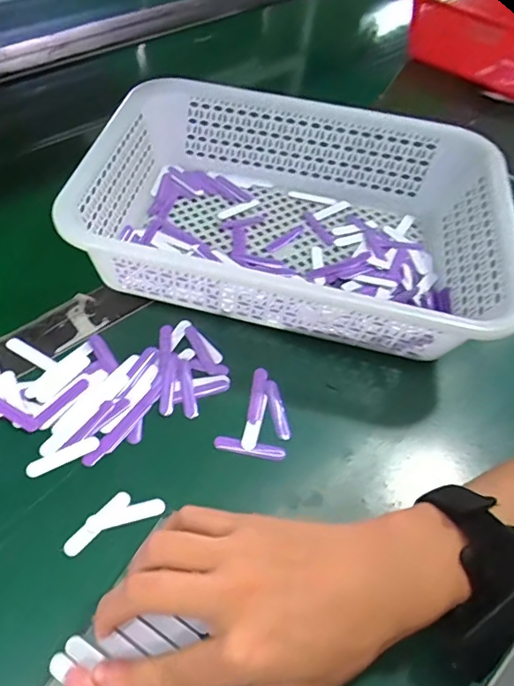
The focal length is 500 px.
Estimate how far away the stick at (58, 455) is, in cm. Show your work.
Edges: (25, 473), (99, 440)
Actual size ≈ 5.7 cm
Size in pixels = √((99 - 25)² + (473 - 440)²) = 81 px
Distance = focal length × actual size / size in pixels = 500 × 5.7 / 81 = 35.2 cm
